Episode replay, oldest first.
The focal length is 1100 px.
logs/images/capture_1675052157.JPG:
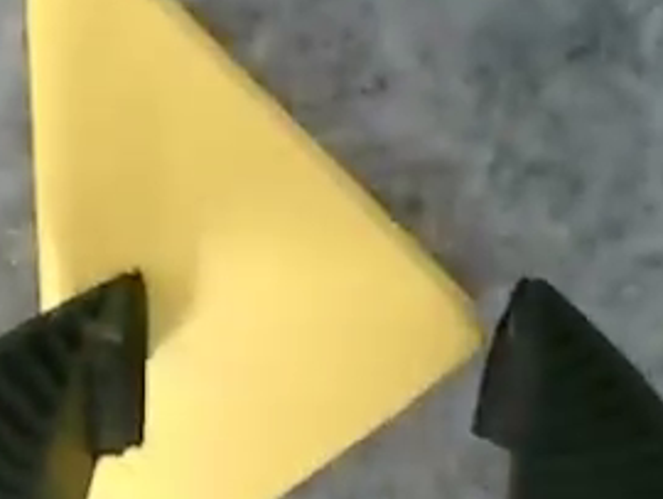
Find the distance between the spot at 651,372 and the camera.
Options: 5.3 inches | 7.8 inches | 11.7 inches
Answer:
5.3 inches
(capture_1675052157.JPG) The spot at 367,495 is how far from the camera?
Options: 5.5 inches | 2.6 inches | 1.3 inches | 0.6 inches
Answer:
5.5 inches
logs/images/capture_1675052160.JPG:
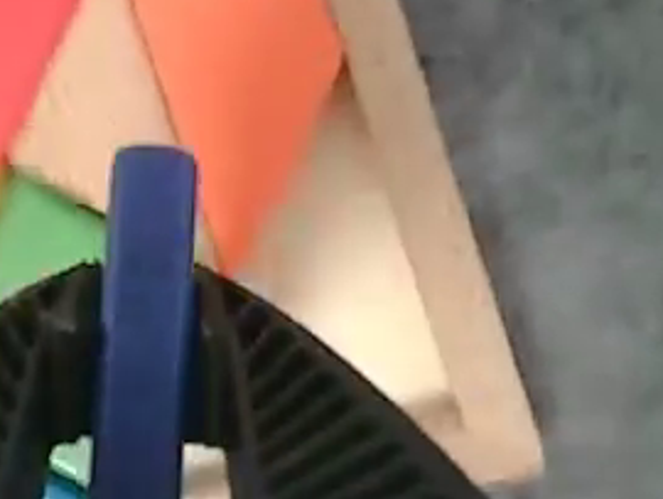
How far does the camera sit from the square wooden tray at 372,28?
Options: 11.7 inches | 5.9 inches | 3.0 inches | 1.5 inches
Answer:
5.9 inches
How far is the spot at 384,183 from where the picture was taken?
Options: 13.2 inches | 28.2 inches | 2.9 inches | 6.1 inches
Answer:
6.1 inches
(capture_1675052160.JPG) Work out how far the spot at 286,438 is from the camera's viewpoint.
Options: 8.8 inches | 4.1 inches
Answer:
4.1 inches
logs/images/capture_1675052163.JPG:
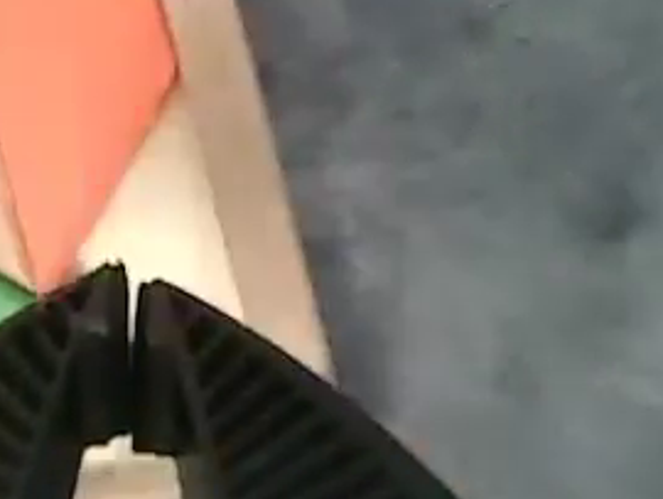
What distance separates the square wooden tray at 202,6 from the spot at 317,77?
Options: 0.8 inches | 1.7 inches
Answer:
0.8 inches
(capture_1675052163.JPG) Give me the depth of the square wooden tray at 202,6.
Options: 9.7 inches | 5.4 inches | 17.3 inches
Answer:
5.4 inches
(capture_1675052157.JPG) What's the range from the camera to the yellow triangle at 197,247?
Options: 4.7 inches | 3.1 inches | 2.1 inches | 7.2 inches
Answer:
4.7 inches
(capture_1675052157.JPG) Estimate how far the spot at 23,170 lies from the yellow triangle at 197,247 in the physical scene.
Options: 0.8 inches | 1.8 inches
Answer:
0.8 inches
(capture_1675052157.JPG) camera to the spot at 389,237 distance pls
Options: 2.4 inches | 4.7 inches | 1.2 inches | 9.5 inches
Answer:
4.7 inches
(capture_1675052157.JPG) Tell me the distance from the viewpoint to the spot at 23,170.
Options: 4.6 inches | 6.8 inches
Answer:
4.6 inches
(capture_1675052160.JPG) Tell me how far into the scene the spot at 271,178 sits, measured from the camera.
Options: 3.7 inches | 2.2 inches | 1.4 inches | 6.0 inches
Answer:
6.0 inches
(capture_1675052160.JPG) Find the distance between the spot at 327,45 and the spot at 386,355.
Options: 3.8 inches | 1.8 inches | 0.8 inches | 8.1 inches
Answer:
1.8 inches
